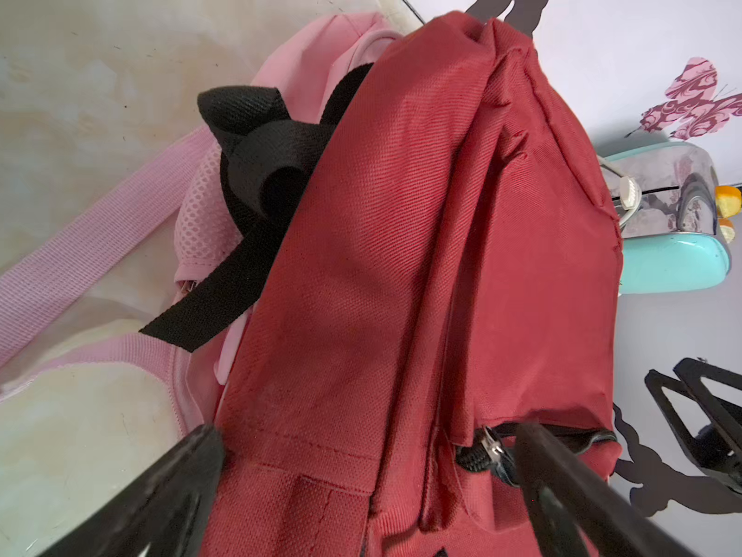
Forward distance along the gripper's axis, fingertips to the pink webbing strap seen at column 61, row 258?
7.2 cm
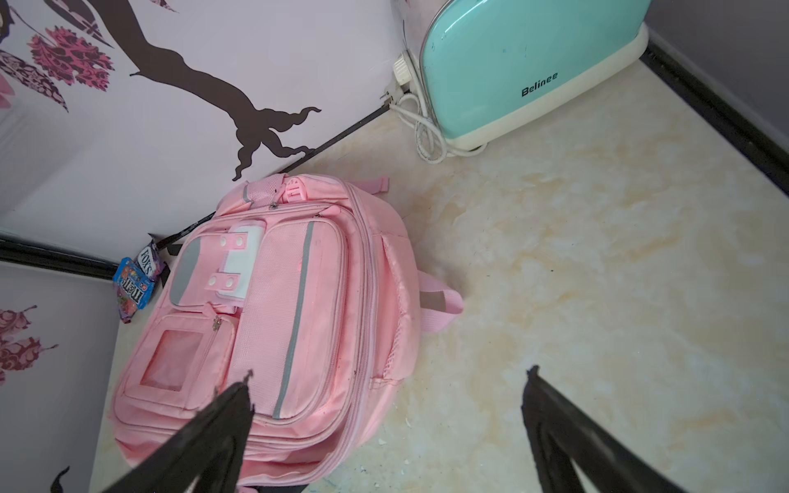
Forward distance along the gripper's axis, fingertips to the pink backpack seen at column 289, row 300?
21.9 cm
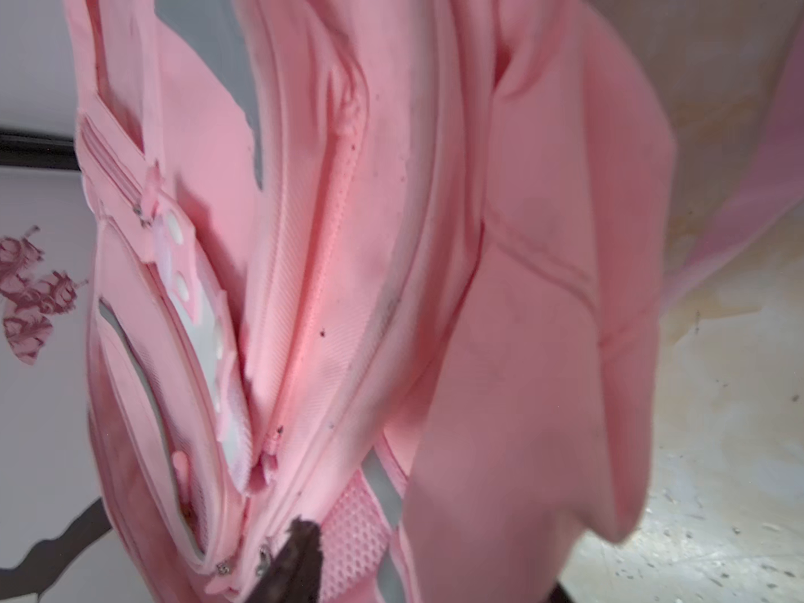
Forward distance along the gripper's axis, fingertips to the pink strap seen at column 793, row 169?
5.9 cm
